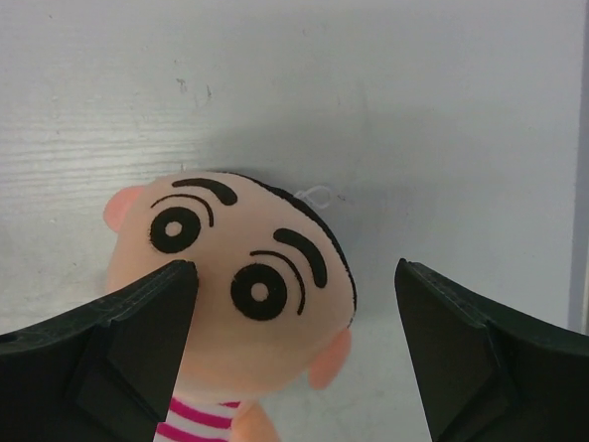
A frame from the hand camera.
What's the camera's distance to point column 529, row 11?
25.5 cm
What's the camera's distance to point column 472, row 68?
25.4 cm
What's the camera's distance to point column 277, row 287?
15.3 cm
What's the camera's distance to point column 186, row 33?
22.1 cm
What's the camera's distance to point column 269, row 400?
26.6 cm
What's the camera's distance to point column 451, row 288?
10.8 cm
